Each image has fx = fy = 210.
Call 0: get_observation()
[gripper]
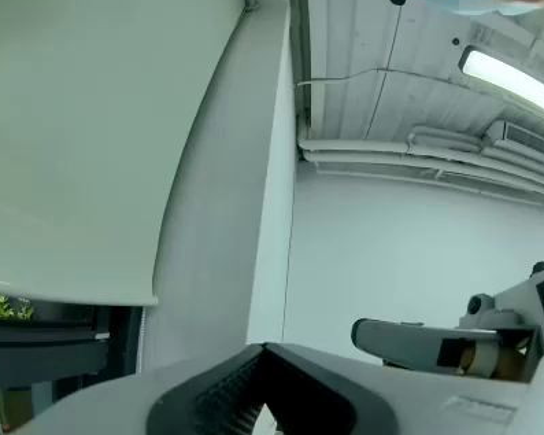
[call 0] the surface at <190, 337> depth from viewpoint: 1 ft
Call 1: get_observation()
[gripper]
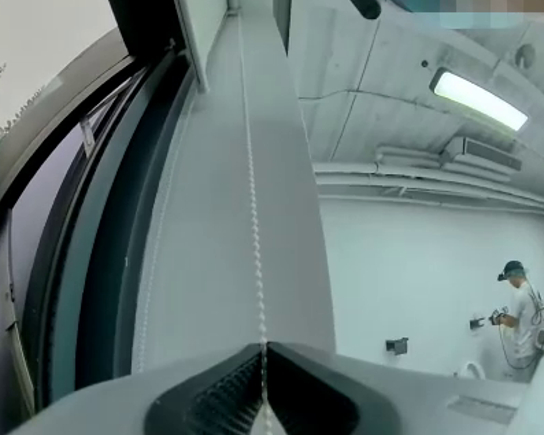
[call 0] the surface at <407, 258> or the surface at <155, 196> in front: The surface at <155, 196>
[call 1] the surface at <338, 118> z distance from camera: 5 ft
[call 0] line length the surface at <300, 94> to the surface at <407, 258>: 6 ft
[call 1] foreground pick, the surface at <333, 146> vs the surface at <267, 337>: The surface at <267, 337>
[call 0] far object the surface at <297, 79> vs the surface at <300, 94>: The surface at <300, 94>
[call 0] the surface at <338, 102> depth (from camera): 6 ft
